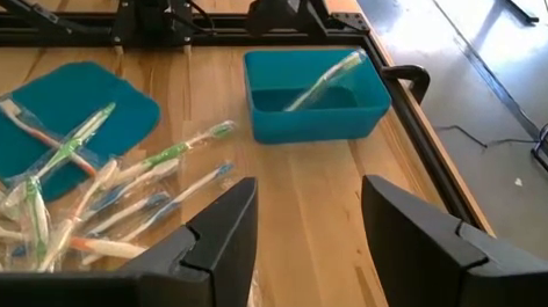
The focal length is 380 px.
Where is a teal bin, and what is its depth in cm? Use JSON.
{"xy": [344, 115], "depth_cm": 48.1}
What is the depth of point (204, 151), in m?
0.48
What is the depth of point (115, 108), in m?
0.51
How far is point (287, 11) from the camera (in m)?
0.37
